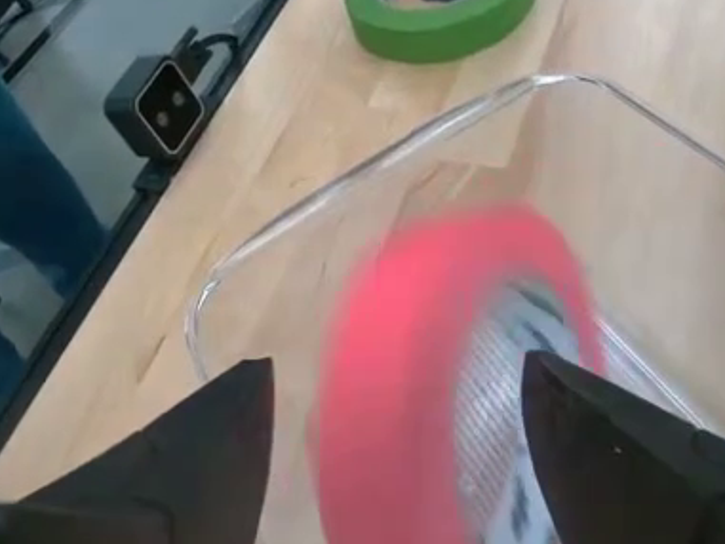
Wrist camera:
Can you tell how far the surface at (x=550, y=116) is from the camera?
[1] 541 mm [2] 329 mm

2

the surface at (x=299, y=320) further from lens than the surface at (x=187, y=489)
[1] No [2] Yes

2

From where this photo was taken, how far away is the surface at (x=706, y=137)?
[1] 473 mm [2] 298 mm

2

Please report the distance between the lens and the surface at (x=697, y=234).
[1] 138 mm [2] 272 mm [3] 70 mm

2

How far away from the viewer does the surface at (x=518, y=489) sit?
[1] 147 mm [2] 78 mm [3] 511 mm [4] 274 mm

1

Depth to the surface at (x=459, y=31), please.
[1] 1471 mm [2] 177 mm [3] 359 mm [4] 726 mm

3

